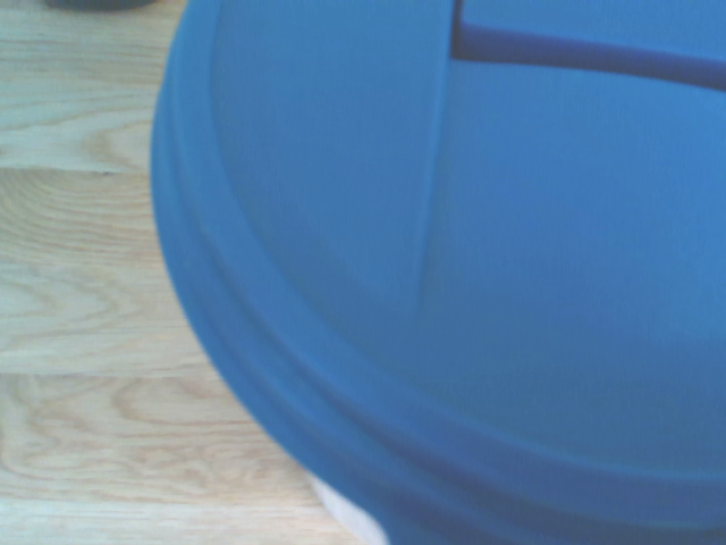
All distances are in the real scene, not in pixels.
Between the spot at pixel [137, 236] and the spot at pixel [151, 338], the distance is 5 cm.
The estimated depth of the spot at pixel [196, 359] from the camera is 29 cm.
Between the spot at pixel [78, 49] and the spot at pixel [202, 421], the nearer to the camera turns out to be the spot at pixel [202, 421].
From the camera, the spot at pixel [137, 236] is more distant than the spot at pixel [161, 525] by 5 cm.
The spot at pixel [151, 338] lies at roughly 29 cm from the camera.
